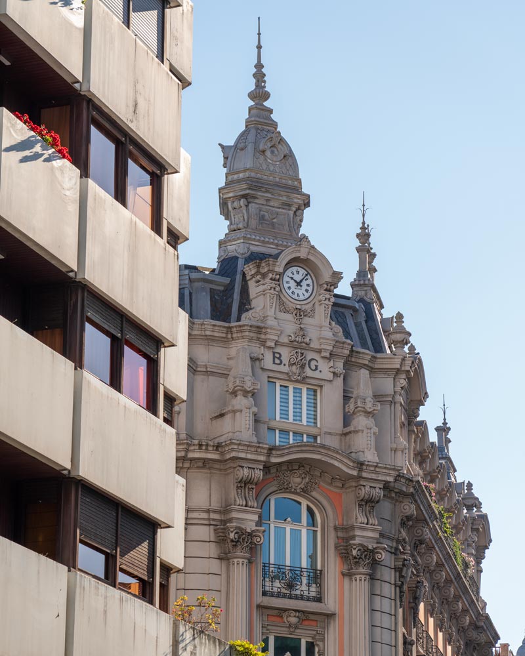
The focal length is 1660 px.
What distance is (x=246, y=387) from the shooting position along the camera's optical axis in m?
52.5

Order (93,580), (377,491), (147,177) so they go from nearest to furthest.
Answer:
(93,580) < (147,177) < (377,491)

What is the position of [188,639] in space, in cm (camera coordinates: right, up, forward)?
(-127, -537, 2866)

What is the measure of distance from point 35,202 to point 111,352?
11.5ft

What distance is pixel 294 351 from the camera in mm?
54406

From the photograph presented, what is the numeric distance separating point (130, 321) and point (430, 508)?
1296 inches

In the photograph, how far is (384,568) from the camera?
54062mm

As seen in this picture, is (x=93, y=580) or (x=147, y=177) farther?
(x=147, y=177)

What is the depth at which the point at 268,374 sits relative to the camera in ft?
177

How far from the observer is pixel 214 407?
174 feet

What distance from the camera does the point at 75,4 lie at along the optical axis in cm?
2756

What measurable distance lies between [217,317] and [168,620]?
2744 cm

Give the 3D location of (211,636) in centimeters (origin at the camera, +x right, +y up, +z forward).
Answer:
(-92, -557, 2998)

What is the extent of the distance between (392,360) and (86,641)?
1296 inches

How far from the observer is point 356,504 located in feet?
175

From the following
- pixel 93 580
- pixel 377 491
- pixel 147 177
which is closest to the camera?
pixel 93 580

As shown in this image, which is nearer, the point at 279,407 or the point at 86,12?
the point at 86,12

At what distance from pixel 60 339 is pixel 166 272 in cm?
385

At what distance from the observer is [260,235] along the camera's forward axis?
5819cm

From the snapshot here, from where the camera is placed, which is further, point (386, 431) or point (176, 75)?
point (386, 431)

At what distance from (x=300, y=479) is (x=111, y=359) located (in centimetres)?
2572

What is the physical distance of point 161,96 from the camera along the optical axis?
30.5 metres

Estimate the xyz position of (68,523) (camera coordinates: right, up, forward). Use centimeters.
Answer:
(-298, -300, 2555)
